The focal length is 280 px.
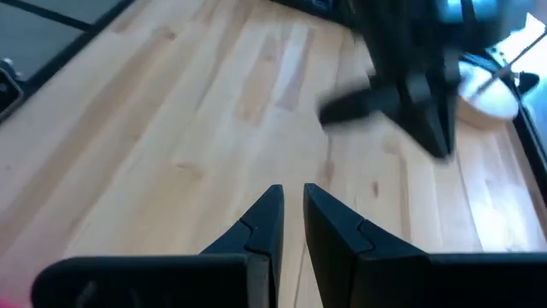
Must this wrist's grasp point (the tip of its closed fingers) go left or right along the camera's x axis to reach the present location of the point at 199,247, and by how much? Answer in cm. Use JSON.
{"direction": "left", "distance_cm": 8.5}

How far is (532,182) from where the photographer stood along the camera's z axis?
0.44 metres

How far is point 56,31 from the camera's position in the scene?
0.40 m

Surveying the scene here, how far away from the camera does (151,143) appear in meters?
0.34

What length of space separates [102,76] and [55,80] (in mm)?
54

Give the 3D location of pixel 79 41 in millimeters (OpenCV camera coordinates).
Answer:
(-280, -162, 401)

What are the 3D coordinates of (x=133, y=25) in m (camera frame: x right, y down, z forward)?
(-0.224, -0.206, 0.445)

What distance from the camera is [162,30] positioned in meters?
0.45

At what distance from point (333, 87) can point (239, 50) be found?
6.66 inches

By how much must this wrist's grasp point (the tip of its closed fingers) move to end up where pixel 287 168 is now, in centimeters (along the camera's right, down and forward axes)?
(0.9, 0.1, 24.8)

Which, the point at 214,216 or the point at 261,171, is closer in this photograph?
the point at 214,216

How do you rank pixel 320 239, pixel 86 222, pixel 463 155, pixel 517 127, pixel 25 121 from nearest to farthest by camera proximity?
pixel 320 239 → pixel 86 222 → pixel 25 121 → pixel 463 155 → pixel 517 127

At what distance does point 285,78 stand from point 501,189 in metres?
0.37

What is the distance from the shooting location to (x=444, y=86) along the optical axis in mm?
237

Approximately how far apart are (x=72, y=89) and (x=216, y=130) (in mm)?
191

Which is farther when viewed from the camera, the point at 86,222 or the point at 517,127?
the point at 517,127

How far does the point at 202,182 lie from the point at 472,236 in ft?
1.16

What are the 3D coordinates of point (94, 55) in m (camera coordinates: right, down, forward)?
(-0.253, -0.139, 0.392)

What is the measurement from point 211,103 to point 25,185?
224 millimetres

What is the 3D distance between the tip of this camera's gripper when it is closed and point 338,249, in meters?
0.04

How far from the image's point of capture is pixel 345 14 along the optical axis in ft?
1.89

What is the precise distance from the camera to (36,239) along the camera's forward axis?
0.26m

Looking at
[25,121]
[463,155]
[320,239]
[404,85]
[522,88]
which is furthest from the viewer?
[522,88]

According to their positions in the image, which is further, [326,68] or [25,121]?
[326,68]

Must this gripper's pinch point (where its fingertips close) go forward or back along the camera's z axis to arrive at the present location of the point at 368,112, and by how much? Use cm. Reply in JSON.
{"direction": "forward", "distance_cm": 8.7}

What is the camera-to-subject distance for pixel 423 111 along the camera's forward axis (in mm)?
229

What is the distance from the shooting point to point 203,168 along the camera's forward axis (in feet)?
1.09
